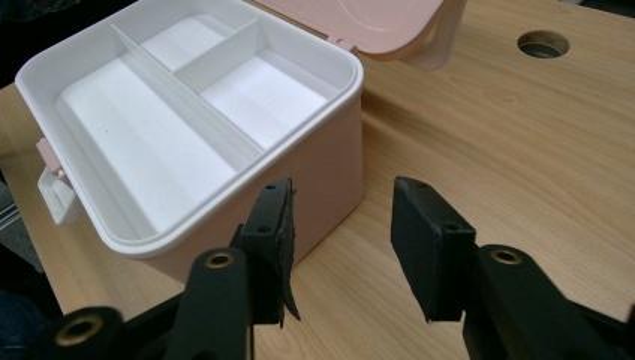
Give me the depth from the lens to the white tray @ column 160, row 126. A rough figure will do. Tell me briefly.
0.22 metres from the camera.
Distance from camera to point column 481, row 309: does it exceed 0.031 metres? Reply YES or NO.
YES
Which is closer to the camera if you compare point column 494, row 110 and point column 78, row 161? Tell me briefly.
Closer: point column 78, row 161
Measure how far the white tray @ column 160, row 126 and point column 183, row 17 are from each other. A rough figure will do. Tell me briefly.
Approximately 0.13 metres.
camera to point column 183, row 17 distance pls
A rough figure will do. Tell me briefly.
0.29 metres from the camera.
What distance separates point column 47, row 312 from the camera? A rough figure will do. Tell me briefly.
Depth: 0.32 metres.
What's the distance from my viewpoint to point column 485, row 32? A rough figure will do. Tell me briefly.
Roughly 0.38 metres from the viewpoint.
